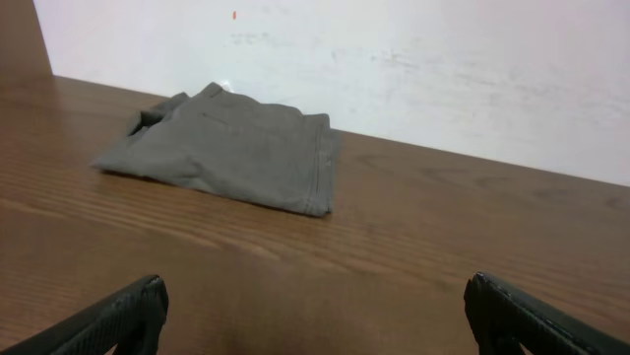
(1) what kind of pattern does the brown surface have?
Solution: streaky wood grain
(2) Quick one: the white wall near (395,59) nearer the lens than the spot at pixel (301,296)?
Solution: nope
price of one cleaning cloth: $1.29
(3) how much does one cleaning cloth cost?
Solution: $1.29
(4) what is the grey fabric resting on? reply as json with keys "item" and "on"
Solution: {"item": "grey fabric", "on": "brown wooden surface"}
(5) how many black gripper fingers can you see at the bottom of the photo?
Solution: there are two black gripper fingers.
